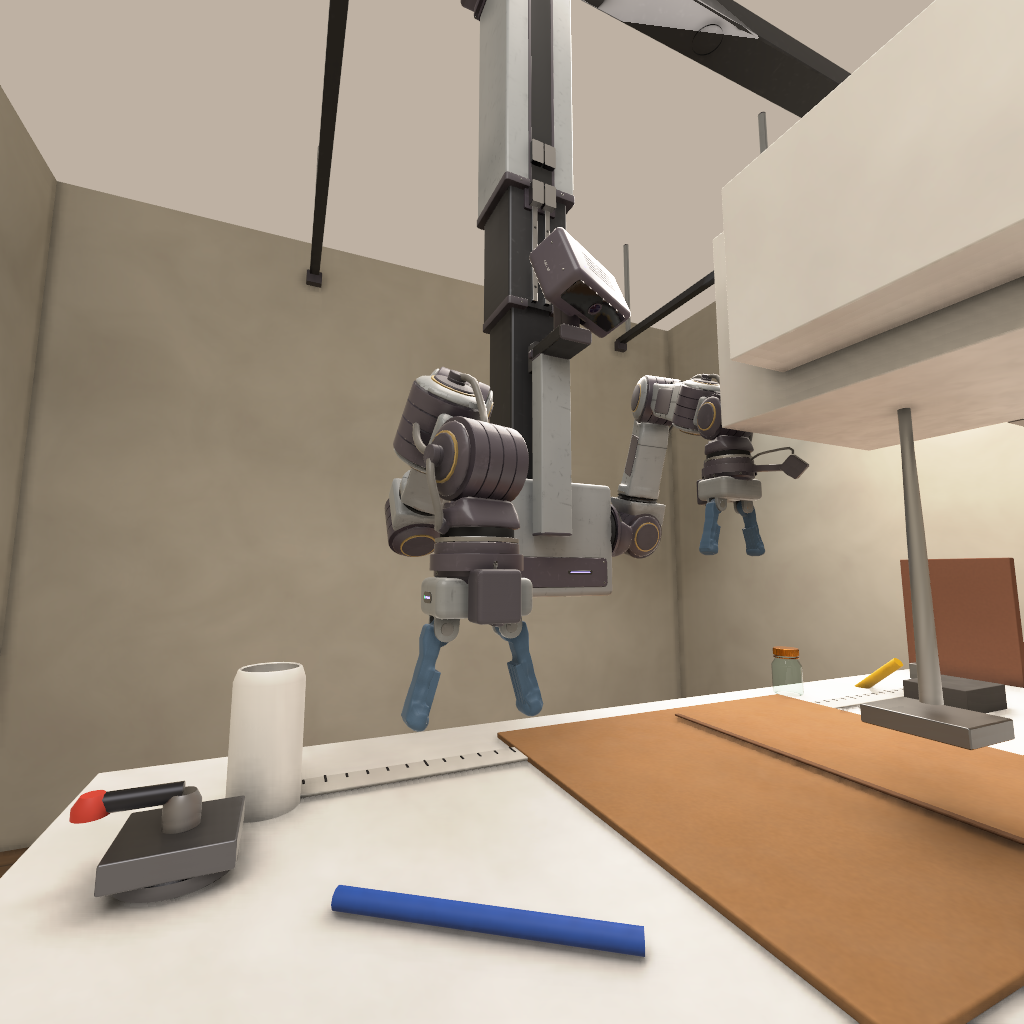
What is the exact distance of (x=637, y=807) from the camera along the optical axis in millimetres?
513

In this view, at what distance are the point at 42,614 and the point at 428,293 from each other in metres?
2.202

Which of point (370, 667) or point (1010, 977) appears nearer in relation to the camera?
point (1010, 977)

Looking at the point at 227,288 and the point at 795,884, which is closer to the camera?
the point at 795,884

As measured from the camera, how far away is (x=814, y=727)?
779 mm

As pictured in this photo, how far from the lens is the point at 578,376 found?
303.5 cm

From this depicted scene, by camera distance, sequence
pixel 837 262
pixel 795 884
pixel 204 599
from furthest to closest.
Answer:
pixel 204 599
pixel 837 262
pixel 795 884

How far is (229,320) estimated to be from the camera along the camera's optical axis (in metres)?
2.288

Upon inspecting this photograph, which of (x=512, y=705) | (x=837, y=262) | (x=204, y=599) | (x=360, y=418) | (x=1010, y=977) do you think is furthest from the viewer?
(x=512, y=705)

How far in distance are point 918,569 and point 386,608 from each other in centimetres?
219.8

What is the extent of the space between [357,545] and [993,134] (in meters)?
2.365

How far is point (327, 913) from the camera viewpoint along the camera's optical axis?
36.5cm

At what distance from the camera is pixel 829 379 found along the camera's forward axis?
0.516m

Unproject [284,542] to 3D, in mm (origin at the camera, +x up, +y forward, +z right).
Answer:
(-138, 2281, -1032)

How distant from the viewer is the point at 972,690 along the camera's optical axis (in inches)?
34.58

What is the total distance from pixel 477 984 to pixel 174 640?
2.254 metres

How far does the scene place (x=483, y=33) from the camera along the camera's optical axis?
110.0 centimetres

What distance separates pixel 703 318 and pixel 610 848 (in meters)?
3.201

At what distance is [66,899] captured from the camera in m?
0.381

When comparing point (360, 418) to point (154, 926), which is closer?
point (154, 926)

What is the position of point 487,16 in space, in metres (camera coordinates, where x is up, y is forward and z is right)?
(1.067, 1.082, -0.053)

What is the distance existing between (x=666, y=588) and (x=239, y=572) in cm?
235.7

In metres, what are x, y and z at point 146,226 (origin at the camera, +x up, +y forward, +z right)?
(1.246, 2.194, -1.595)
